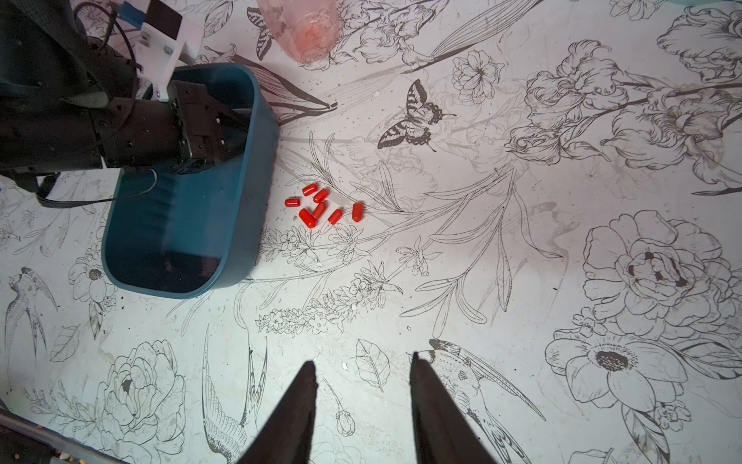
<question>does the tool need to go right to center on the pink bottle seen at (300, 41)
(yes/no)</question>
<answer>No</answer>
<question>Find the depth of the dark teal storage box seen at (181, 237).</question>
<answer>34.5 centimetres</answer>
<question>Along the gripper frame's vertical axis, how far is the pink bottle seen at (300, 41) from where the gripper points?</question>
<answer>Up: 13.7 centimetres</answer>
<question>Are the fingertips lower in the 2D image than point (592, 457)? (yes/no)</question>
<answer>No</answer>
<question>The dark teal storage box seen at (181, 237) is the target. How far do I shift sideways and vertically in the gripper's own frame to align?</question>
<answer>Left: 24.3 centimetres, down: 7.8 centimetres</answer>
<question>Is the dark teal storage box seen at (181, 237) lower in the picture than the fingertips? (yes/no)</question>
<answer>No</answer>
